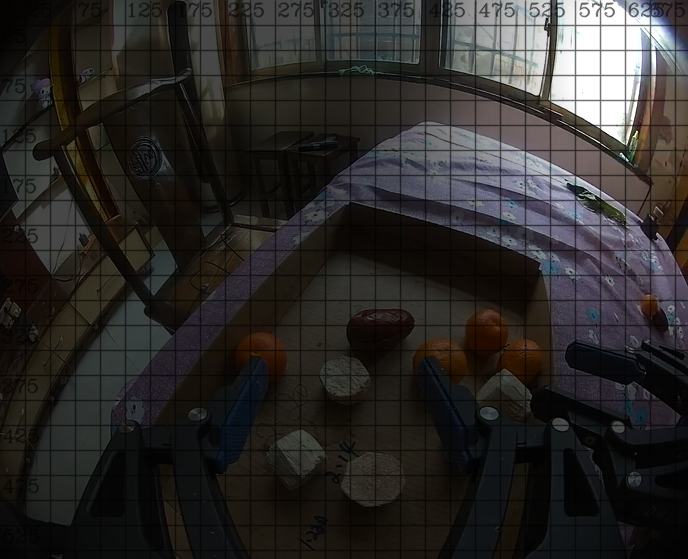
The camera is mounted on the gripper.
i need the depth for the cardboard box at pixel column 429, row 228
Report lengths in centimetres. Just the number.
23.0
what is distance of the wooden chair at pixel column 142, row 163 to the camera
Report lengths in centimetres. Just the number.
42.5
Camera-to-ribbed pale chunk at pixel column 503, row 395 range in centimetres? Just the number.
12.3
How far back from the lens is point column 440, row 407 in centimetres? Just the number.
8.6
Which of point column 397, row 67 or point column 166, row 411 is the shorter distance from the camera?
point column 166, row 411
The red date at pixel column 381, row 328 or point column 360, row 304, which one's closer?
red date at pixel column 381, row 328
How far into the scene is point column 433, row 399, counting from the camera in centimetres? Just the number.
9.3
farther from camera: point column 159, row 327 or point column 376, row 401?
point column 159, row 327
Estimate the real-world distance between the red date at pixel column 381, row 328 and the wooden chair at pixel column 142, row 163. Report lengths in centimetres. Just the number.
63.7
